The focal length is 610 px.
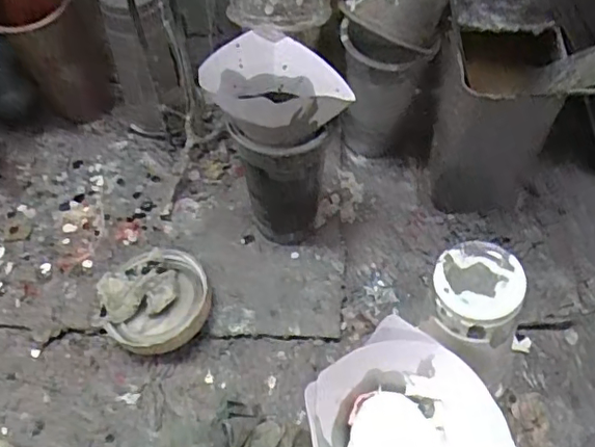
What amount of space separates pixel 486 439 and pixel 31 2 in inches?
20.50

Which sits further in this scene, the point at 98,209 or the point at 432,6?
the point at 98,209

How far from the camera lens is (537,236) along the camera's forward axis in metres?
0.615

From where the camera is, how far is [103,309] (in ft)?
1.808

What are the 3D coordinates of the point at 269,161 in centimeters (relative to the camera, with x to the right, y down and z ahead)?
(-2.3, -5.0, 49.5)

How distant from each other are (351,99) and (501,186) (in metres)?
0.201

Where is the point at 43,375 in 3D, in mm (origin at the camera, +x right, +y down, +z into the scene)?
(-233, 139, 556)

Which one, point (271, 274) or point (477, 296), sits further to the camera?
point (271, 274)

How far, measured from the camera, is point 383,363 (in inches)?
16.68

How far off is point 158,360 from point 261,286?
0.383 feet

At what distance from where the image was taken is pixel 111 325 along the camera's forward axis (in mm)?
547

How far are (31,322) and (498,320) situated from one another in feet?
1.381

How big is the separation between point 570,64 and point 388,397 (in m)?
0.295

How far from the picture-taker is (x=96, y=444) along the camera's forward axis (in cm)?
52.4

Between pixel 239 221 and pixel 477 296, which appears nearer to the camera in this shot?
pixel 477 296

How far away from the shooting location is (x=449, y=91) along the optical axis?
0.526 meters

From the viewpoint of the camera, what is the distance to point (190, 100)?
2.065 feet

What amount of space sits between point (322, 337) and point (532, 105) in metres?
0.274

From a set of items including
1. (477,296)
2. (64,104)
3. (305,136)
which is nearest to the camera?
(477,296)

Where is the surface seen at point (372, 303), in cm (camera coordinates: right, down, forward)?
(7.3, 7.7, 59.0)

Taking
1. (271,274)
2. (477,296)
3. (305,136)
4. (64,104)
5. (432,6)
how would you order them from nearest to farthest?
(477,296)
(305,136)
(432,6)
(271,274)
(64,104)

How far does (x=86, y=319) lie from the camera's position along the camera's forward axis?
575 millimetres

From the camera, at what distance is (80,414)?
53.6 cm
